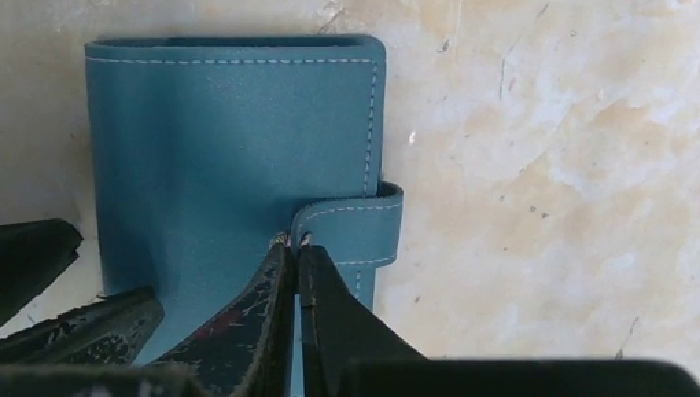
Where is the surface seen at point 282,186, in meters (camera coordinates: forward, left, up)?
(0.153, 0.018, 0.003)

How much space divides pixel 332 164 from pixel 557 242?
9.5cm

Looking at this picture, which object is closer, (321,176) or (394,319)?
(321,176)

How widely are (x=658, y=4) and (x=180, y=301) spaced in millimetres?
168

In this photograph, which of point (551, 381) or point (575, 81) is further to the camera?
point (575, 81)

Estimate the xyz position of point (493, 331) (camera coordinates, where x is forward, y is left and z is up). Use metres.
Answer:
(0.213, -0.050, -0.046)

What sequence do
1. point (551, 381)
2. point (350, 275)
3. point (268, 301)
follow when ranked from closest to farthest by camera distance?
point (551, 381)
point (268, 301)
point (350, 275)

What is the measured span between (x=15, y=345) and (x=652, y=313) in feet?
0.71

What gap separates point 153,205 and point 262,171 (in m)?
0.03

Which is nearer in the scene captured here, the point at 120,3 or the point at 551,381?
the point at 551,381

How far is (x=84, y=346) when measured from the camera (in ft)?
0.40

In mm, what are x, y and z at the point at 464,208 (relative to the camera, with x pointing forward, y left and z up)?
(192, -36, -3)

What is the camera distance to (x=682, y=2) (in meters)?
0.19

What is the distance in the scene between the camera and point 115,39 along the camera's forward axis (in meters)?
0.14

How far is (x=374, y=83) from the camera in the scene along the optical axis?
0.15m

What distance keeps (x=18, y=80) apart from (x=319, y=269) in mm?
89

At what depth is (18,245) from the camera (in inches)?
5.36

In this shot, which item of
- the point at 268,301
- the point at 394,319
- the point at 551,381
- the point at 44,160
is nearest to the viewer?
the point at 551,381

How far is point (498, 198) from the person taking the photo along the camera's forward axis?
7.65 inches

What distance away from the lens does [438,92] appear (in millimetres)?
175

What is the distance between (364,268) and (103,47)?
0.296 ft

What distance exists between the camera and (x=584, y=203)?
0.672 feet

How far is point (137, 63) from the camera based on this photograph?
134 millimetres
